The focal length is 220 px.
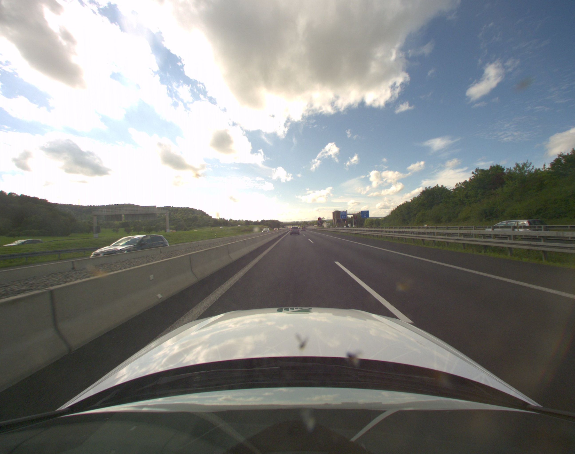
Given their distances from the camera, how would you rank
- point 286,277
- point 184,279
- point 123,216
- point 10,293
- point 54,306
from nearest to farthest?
1. point 54,306
2. point 10,293
3. point 184,279
4. point 286,277
5. point 123,216

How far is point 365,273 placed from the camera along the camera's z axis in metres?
6.92

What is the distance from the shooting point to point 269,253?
41.0 feet

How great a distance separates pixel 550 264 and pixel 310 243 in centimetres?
1376

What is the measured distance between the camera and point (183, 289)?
4783mm

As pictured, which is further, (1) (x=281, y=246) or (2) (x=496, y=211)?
(2) (x=496, y=211)

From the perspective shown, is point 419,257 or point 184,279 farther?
point 419,257

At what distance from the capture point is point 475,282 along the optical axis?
5497mm

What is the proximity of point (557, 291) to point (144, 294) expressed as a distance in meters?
8.68

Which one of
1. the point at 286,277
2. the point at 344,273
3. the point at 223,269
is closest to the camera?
the point at 286,277

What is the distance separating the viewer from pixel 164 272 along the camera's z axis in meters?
4.89

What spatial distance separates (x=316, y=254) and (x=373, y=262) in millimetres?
3695

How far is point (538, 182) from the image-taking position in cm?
3272

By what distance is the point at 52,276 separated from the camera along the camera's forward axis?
14.6 feet

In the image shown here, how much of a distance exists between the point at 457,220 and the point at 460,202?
496 centimetres

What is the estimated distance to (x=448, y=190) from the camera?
2364 inches

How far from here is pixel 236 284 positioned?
19.0ft

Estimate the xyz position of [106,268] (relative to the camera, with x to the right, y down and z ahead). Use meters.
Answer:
(-4.58, 1.04, 5.32)

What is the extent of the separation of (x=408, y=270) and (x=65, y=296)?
825 centimetres

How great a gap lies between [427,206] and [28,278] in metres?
77.0

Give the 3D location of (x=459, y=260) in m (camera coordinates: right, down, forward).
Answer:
(7.03, 1.42, 9.00)

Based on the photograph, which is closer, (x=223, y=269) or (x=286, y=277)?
(x=286, y=277)

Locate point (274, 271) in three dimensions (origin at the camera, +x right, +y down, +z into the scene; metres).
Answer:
(-0.59, 1.58, 7.56)
